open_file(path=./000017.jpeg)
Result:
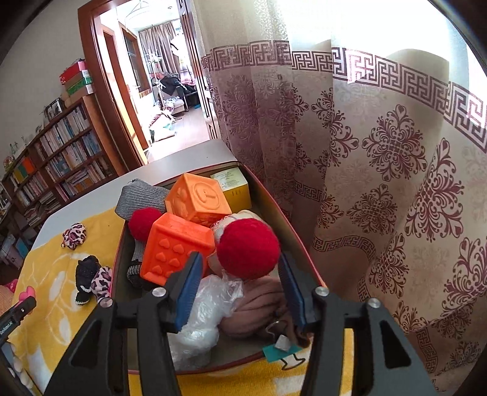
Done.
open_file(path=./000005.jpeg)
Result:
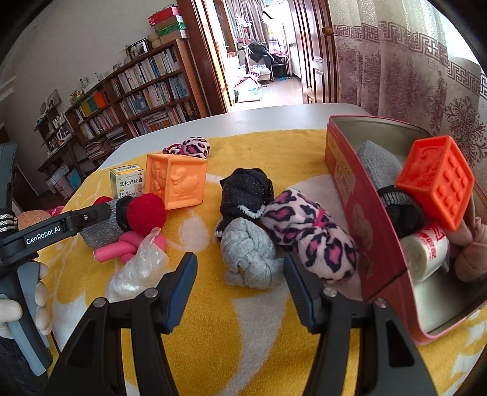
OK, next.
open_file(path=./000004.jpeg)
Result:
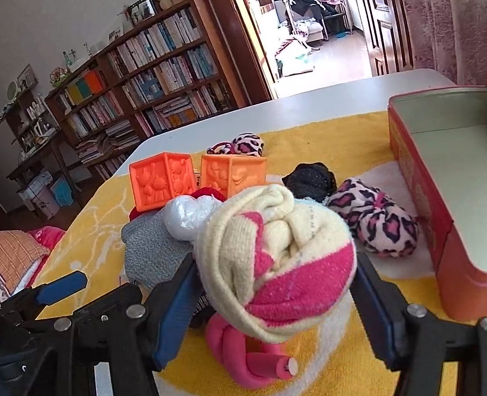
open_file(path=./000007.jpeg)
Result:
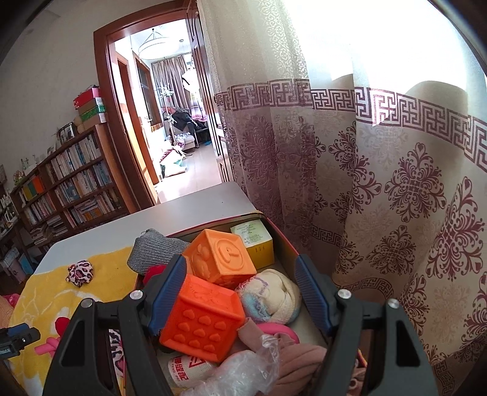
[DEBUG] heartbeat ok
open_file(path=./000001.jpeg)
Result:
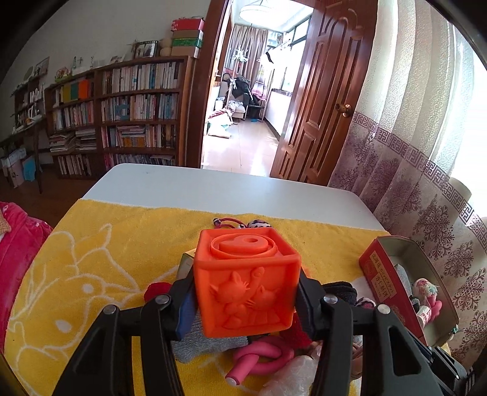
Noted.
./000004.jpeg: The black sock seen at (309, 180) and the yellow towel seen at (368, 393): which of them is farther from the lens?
The black sock.

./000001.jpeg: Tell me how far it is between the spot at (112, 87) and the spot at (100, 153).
About 60.5 cm.

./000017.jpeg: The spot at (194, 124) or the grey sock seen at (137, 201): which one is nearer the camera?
The grey sock seen at (137, 201).

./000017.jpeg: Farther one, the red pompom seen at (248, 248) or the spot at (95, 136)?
The spot at (95, 136).

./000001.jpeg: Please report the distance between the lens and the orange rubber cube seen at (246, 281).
About 8.8 cm.

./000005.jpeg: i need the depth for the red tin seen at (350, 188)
About 14.4 cm.

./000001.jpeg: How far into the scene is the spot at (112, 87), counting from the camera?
About 95.1 cm.

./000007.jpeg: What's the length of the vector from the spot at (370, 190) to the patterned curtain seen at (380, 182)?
About 2.0 cm.

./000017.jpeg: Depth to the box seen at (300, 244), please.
About 14.7 cm.

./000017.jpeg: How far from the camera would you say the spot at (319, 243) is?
About 42.9 cm.

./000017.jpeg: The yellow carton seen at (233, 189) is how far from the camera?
About 23.9 cm.

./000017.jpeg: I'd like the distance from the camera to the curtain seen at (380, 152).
About 24.3 cm.

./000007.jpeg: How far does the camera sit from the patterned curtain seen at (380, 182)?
About 21.5 cm.

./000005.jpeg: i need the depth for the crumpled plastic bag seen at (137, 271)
About 11.9 cm.

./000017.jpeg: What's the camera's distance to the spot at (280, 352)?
About 8.5 cm.

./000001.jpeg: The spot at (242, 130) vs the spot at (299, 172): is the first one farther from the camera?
Yes.

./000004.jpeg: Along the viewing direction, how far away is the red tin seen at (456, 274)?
About 11.2 cm.

